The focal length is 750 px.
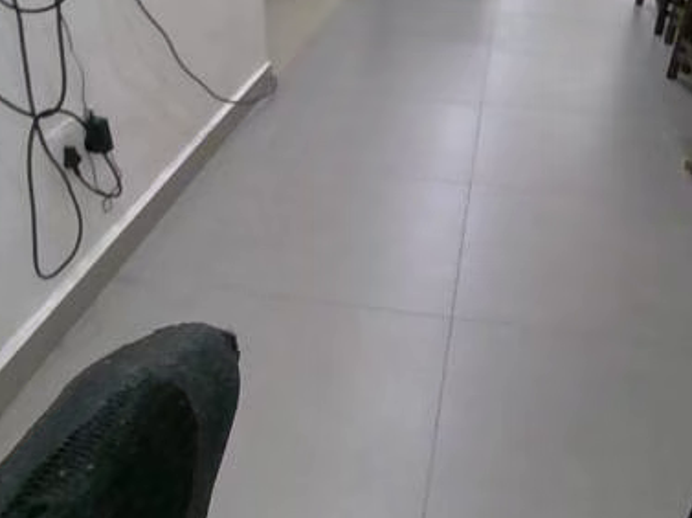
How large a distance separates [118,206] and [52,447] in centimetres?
143.7

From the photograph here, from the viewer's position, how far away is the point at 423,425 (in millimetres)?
1129

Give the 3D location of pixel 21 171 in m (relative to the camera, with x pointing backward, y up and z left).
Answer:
(-1.173, 0.131, 0.486)

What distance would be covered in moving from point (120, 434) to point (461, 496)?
1014 mm

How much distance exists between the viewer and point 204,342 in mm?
95

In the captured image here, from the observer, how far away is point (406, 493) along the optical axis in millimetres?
1031

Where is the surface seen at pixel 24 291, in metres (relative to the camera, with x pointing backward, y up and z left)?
(-1.221, -0.051, 0.500)

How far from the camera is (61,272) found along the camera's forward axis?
1.309 m

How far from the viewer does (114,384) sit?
0.080m

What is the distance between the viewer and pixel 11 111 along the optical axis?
1.131 meters

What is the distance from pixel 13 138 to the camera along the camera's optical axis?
1144 mm

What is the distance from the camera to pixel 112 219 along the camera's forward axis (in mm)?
1434

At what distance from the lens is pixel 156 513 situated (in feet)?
0.254

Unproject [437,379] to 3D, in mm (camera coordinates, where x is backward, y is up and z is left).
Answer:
(-1210, -196, -150)
